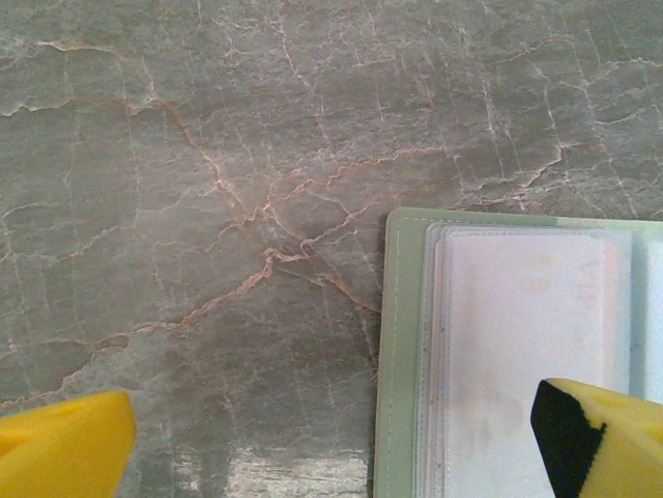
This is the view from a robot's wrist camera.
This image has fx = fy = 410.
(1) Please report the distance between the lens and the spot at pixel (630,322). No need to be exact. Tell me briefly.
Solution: Depth: 5 inches.
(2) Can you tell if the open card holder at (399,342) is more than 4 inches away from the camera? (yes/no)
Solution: yes
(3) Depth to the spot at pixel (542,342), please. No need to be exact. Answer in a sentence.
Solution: It's 5 inches away.
